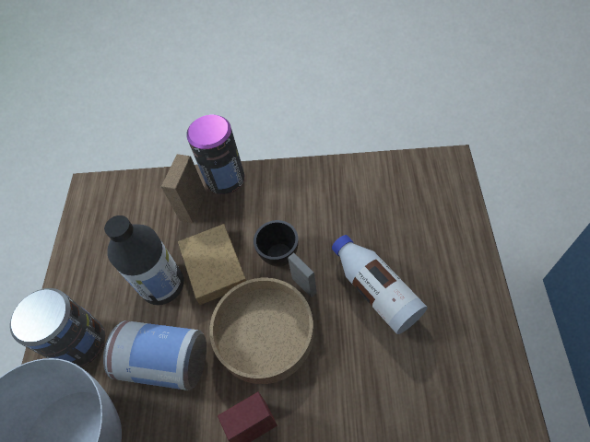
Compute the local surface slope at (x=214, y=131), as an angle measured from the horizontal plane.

Around 0 deg.

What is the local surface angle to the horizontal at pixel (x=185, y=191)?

Around 90 deg.

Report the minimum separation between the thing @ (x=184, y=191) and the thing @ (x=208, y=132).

Around 0.6 cm.

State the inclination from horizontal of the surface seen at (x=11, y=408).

Around 79 deg.

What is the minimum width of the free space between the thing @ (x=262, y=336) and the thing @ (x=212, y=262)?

Around 0.8 cm.

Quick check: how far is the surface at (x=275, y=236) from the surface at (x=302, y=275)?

Around 10.2 cm.

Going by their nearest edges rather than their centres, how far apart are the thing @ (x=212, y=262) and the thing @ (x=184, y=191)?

Around 3.7 cm.

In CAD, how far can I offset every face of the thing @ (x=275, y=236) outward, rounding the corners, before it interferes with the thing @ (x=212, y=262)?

Around 3.0 cm.

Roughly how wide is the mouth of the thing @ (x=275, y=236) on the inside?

Around 5.6 cm.

